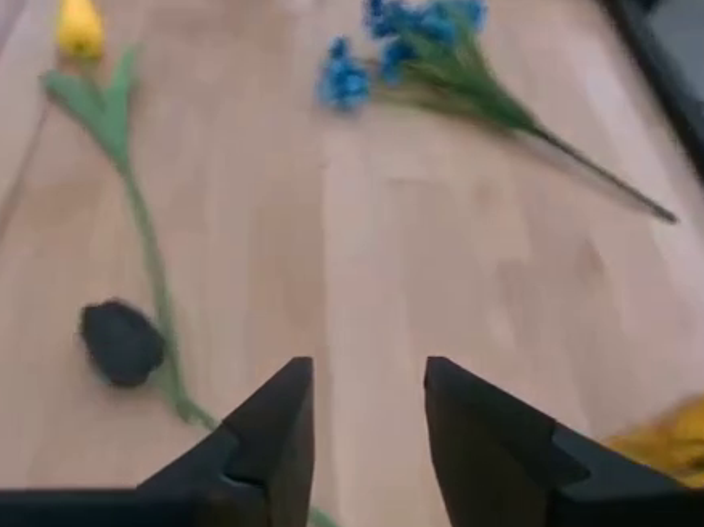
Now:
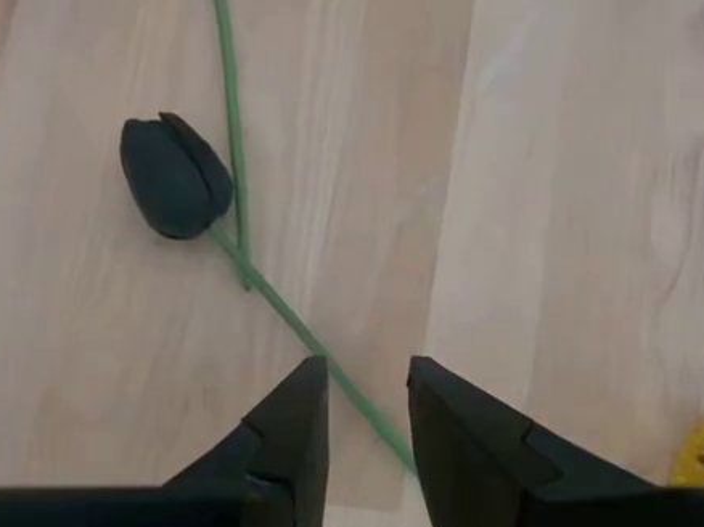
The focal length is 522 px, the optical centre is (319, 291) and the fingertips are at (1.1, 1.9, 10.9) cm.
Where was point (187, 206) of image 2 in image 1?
[133, 359]
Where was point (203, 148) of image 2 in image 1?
[141, 317]
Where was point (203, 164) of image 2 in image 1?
[141, 328]
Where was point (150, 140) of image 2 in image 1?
[103, 316]
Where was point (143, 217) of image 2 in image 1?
[99, 374]
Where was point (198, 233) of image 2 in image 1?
[143, 381]
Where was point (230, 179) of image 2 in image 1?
[162, 337]
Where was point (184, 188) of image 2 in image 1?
[129, 346]
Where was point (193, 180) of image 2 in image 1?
[136, 340]
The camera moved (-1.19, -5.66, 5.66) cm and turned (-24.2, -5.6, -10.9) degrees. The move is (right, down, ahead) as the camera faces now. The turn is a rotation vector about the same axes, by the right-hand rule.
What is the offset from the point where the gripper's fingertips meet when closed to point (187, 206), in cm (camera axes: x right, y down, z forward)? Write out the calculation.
In image 1: (133, 359)
Lens distortion: small
Without the rotation = (133, 359) rotated by (24.2, 5.6, 10.9) degrees = (193, 103)
Parallax in y = 103 - 206 = -103 px
Pixels from centre = 103 - 291 = -188 px
Depth = (focal length * move down - pixels from centre * move ahead) / parallax = (522 * (-5.66) - (-188) * 5.66) / (-103) = (-2954.52 - (-1064.08)) / (-103) = -1890.44 / (-103) = 18.4 cm
Right of the camera = (x - centre x) * depth / focal length = (187 - 319) * 18.4 / 522 = -4.7 cm
Down from the camera = (y - centre y) * depth / focal length = (206 - 291) * 18.4 / 522 = -3.0 cm
Offset = (right, down, depth) - fingertips = (-4.7, -3.0, 18.4) - (1.1, 1.9, 10.9) = (-5.8, -4.9, 7.5) cm
Between the fingers? no
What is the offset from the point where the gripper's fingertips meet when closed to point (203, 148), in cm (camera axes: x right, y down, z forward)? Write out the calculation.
In image 1: (141, 317)
Lens distortion: small
Without the rotation = (141, 317) rotated by (24.2, 5.6, 10.9) degrees = (204, 58)
Parallax in y = 58 - 148 = -90 px
Pixels from centre = 58 - 291 = -233 px
Depth = (focal length * move down - pixels from centre * move ahead) / parallax = (522 * (-5.66) - (-233) * 5.66) / (-90) = (-2954.52 - (-1318.78)) / (-90) = -1635.74 / (-90) = 18.2 cm
Right of the camera = (x - centre x) * depth / focal length = (203 - 319) * 18.2 / 522 = -4.0 cm
Down from the camera = (y - centre y) * depth / focal length = (148 - 291) * 18.2 / 522 = -5.0 cm
Offset = (right, down, depth) - fingertips = (-4.0, -5.0, 18.2) - (1.1, 1.9, 10.9) = (-5.1, -6.9, 7.3) cm
Between the fingers? no
